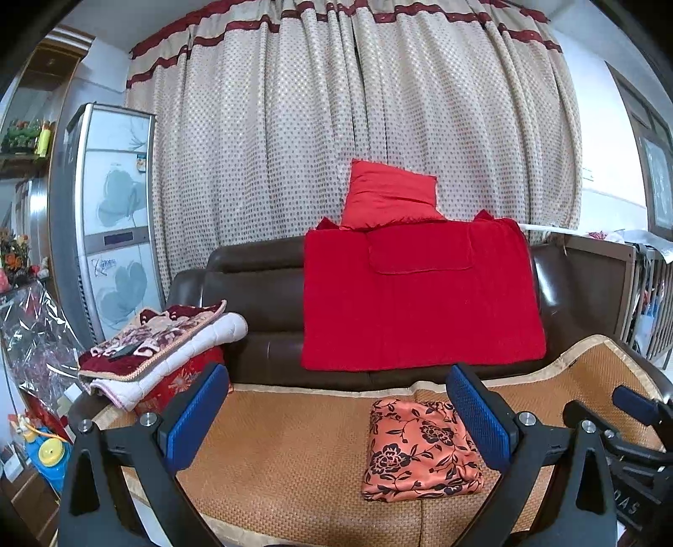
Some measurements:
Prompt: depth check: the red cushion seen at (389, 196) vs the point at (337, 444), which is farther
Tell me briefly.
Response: The farther one is the red cushion seen at (389, 196).

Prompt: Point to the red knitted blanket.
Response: (421, 303)

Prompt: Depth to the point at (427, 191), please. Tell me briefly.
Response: 105.4 centimeters.

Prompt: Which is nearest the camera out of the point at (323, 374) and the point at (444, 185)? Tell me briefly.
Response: The point at (323, 374), it seems.

